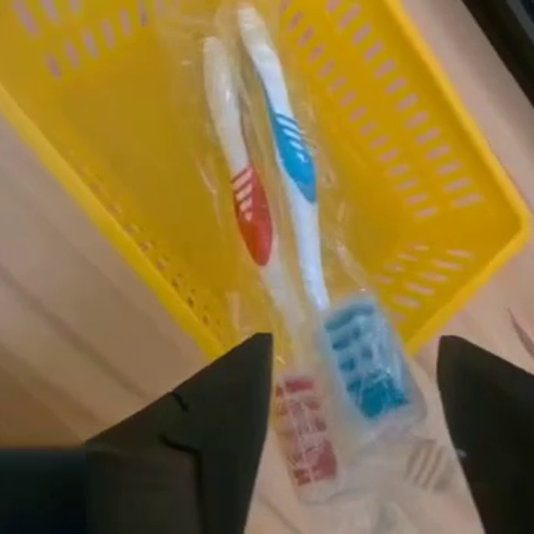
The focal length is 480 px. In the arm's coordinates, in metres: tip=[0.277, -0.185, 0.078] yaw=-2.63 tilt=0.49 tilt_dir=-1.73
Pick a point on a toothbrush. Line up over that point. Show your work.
Toothbrush: at (301, 424)
Spot straight below the gripper: (327, 337)
Error right in the picture ≈ -0.008 m
Error up in the picture ≈ -0.023 m
Picture right, in the arm's axes = (cos(yaw), sin(yaw)) = (cos(-2.63), sin(-2.63)) = (-0.872, -0.490)
Picture up, in the arm's axes = (-sin(yaw), cos(yaw)) = (0.490, -0.872)
Move = error right × picture right + error up × picture up = -0.008 × (-0.872, -0.490) + (-0.023) × (0.490, -0.872) = (-0.004, 0.024) m
Goal = tip + move = (0.277, -0.185) + (-0.004, 0.024) = (0.273, -0.161) m
Distance to move = √((-0.004)² + 0.024²) = 0.024 m
Lined up before moving (within 0.02 m)? 0.024 ≥ 0.02, so no
